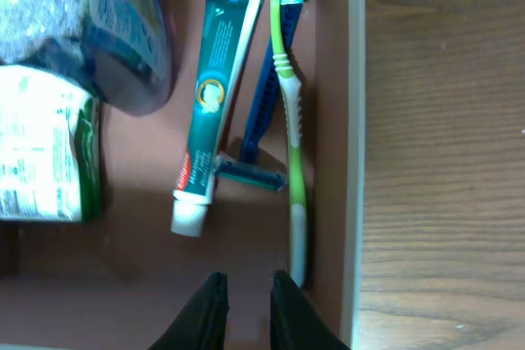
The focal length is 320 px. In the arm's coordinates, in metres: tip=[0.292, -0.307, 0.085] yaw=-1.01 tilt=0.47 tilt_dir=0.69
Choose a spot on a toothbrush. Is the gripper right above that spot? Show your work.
Toothbrush: pixel (289, 81)
Going straight down, the gripper lands at: (249, 235)
Gap right in the picture ≈ 0.023 m
Gap up in the picture ≈ 0.089 m
Picture right, in the arm's axes = (cos(yaw), sin(yaw)) = (cos(-1.01), sin(-1.01)) = (0.532, -0.847)
Picture up, in the arm's axes = (-sin(yaw), cos(yaw)) = (0.847, 0.532)
Move = gap right × picture right + gap up × picture up = 0.023 × (0.532, -0.847) + 0.089 × (0.847, 0.532) = (0.088, 0.028) m
New position = tip + move = (0.292, -0.307) + (0.088, 0.028) = (0.380, -0.279) m
Distance to move = √(0.088² + 0.028²) = 0.092 m
Lined up (within 0.02 m)? 0.092 ≥ 0.02, so no
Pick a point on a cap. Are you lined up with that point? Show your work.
Cap: pixel (190, 213)
Going straight down, the gripper lands at: (249, 235)
Gap right in the picture ≈ -0.031 m
Gap up in the picture ≈ 0.015 m
Picture right, in the arm's axes = (cos(yaw), sin(yaw)) = (cos(-1.01), sin(-1.01)) = (0.532, -0.847)
Picture up, in the arm's axes = (-sin(yaw), cos(yaw)) = (0.847, 0.532)
Move = gap right × picture right + gap up × picture up = -0.031 × (0.532, -0.847) + 0.015 × (0.847, 0.532) = (-0.004, 0.034) m
New position = tip + move = (0.292, -0.307) + (-0.004, 0.034) = (0.288, -0.273) m
Distance to move = √((-0.004)² + 0.034²) = 0.034 m
Lined up (within 0.02 m)? 0.034 ≥ 0.02, so no
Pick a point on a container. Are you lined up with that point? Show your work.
Container: pixel (70, 286)
Going straight down, the gripper lands at: (249, 235)
Gap right in the picture ≈ -0.104 m
Gap up in the picture ≈ -0.030 m
Picture right, in the arm's axes = (cos(yaw), sin(yaw)) = (cos(-1.01), sin(-1.01)) = (0.532, -0.847)
Picture up, in the arm's axes = (-sin(yaw), cos(yaw)) = (0.847, 0.532)
Move = gap right × picture right + gap up × picture up = -0.104 × (0.532, -0.847) + (-0.030) × (0.847, 0.532) = (-0.081, 0.072) m
New position = tip + move = (0.292, -0.307) + (-0.081, 0.072) = (0.211, -0.235) m
Distance to move = √((-0.081)² + 0.072²) = 0.108 m
Lined up (within 0.02 m)? 0.108 ≥ 0.02, so no
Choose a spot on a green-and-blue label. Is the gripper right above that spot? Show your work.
Green-and-blue label: pixel (224, 19)
Going straight down, the gripper lands at: (249, 235)
Gap right in the picture ≈ -0.014 m
Gap up in the picture ≈ 0.120 m
Picture right, in the arm's axes = (cos(yaw), sin(yaw)) = (cos(-1.01), sin(-1.01)) = (0.532, -0.847)
Picture up, in the arm's axes = (-sin(yaw), cos(yaw)) = (0.847, 0.532)
Move = gap right × picture right + gap up × picture up = -0.014 × (0.532, -0.847) + 0.120 × (0.847, 0.532) = (0.094, 0.076) m
New position = tip + move = (0.292, -0.307) + (0.094, 0.076) = (0.386, -0.231) m
Distance to move = √(0.094² + 0.076²) = 0.121 m
Lined up (within 0.02 m)? 0.121 ≥ 0.02, so no
